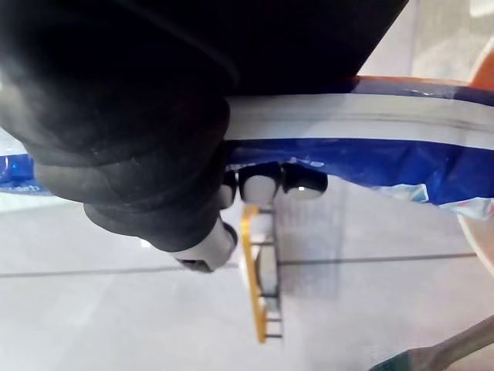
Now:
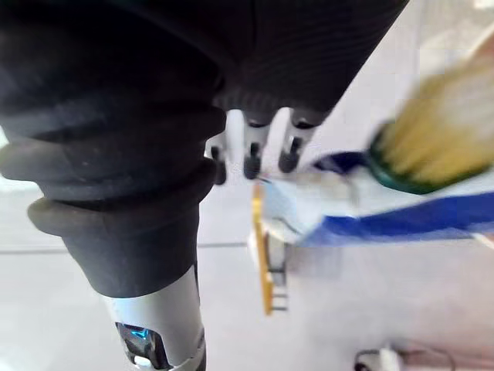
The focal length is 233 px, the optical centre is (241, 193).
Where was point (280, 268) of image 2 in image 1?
[273, 293]
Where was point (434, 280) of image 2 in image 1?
[437, 301]
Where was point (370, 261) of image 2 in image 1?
[370, 281]
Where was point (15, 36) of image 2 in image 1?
on the gripper
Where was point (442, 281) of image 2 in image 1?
[446, 301]
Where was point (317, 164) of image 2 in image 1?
moved
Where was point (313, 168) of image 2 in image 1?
moved
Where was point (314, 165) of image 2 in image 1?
moved
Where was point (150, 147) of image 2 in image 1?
on the gripper
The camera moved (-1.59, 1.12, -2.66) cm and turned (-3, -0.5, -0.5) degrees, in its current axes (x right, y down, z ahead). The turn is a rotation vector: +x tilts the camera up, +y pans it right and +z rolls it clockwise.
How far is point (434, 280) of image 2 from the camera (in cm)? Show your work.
In image 1: (437, 301)
Lens distortion: small
With the camera's turn undone = (437, 301) rotated by (3, 0.5, 0.5) degrees = (435, 289)
Parallax in y = 289 - 280 = 9 px, too small to triangulate
Depth by eye ≈ 58.5 cm
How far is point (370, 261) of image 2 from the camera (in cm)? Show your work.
In image 1: (370, 281)
Lens distortion: small
With the camera's turn undone = (370, 281) rotated by (3, 0.5, 0.5) degrees = (370, 269)
Parallax in y = 269 - 261 = 8 px, too small to triangulate
Depth by eye ≈ 59.1 cm
